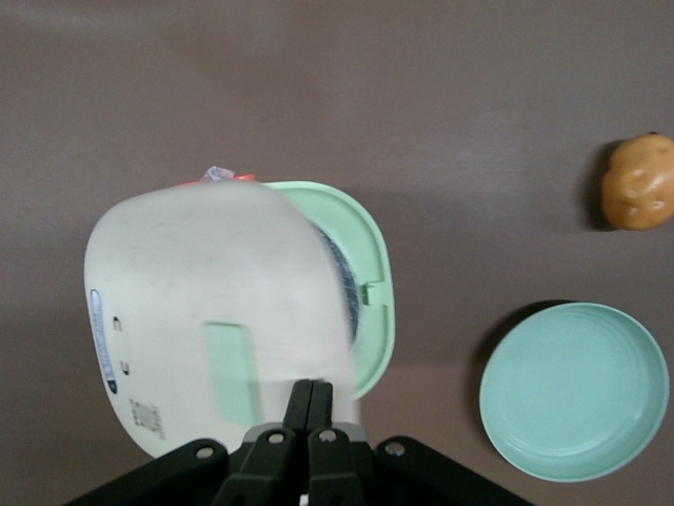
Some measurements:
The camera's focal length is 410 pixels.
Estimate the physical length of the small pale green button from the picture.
44 mm

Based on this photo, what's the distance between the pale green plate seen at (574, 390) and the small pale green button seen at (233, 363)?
414 mm

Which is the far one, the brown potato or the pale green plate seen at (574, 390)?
The pale green plate

